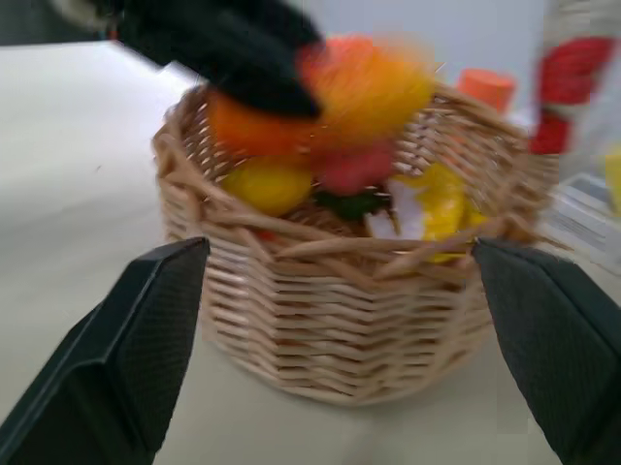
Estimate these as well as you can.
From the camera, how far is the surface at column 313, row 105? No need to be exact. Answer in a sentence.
It's about 145 millimetres away.
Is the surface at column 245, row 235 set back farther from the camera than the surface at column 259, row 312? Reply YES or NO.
NO.
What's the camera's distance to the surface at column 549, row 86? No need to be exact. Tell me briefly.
Approximately 115 millimetres.
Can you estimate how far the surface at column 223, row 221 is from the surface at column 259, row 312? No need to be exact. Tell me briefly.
~41 millimetres
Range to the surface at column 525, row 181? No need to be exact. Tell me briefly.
Roughly 131 millimetres from the viewpoint.
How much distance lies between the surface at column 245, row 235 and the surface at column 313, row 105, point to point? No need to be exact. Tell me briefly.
Around 57 millimetres, point to point.
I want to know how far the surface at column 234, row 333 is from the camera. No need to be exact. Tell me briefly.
Somewhere near 167 millimetres.
